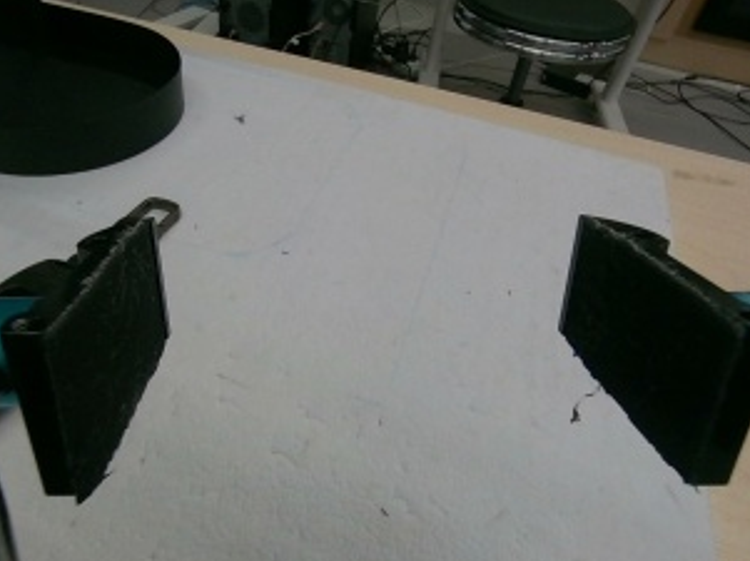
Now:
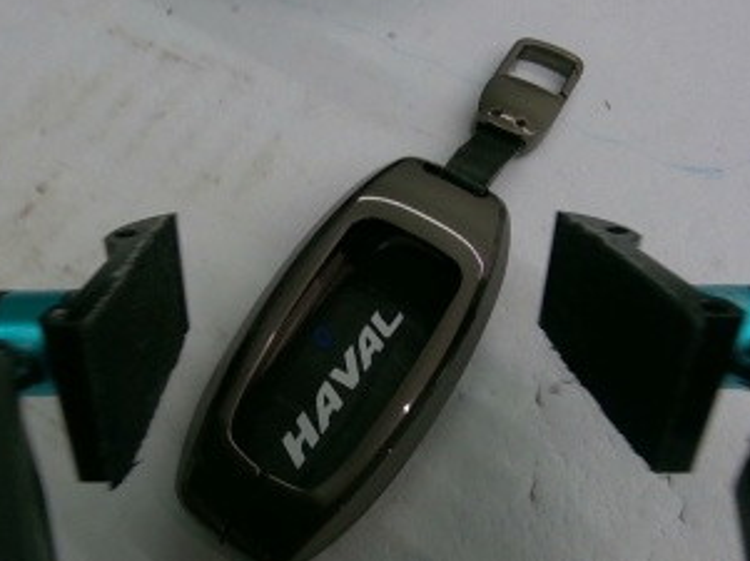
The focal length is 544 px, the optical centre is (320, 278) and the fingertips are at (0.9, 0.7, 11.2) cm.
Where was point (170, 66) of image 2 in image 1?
out of view
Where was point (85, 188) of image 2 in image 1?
out of view
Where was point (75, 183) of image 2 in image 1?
out of view
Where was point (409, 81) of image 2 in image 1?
[83, 225]
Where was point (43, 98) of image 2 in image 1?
out of view
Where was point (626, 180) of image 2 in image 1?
[195, 264]
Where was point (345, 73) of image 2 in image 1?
[45, 224]
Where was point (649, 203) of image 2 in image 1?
[204, 274]
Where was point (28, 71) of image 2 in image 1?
out of view
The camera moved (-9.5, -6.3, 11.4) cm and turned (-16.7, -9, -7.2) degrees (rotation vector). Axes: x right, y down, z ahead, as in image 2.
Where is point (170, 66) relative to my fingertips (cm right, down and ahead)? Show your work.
Match in image 1: out of view, so can't triangulate
Depth by eye ≈ 15.9 cm
Right of the camera = (x − centre x) × depth ÷ focal length = (170 − 320) × 15.9 ÷ 544 = -4.4 cm
Down from the camera = (y − centre y) × depth ÷ focal length = (66 − 278) × 15.9 ÷ 544 = -6.2 cm
Offset = (right, down, depth) − fingertips = (-4.4, -6.2, 15.9) − (0.9, 0.7, 11.2) = (-5.3, -6.9, 4.7) cm
Would closing now pinch that exact spot? no
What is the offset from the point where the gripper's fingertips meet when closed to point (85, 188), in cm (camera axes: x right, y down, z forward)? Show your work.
Match in image 1: out of view, so can't triangulate
Depth by eye ≈ 13.7 cm
Right of the camera = (x − centre x) × depth ÷ focal length = (85 − 320) × 13.7 ÷ 544 = -5.9 cm
Down from the camera = (y − centre y) × depth ÷ focal length = (188 − 278) × 13.7 ÷ 544 = -2.3 cm
Offset = (right, down, depth) − fingertips = (-5.9, -2.3, 13.7) − (0.9, 0.7, 11.2) = (-6.8, -3.0, 2.5) cm
Would closing now pinch that exact spot? no
